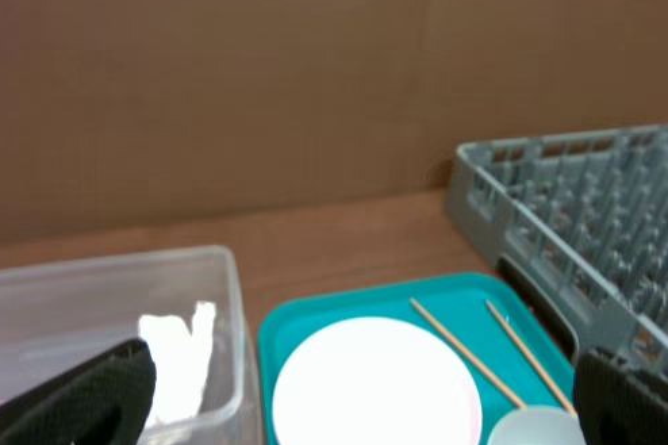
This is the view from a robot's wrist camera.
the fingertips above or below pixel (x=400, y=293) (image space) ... below
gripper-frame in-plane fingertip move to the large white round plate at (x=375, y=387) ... 0.008 meters right / 0.269 meters down
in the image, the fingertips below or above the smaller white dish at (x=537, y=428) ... above
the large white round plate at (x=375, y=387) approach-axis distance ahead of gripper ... 0.233 meters
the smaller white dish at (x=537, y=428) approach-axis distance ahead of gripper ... 0.181 meters
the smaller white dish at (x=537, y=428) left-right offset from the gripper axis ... 0.146 meters right
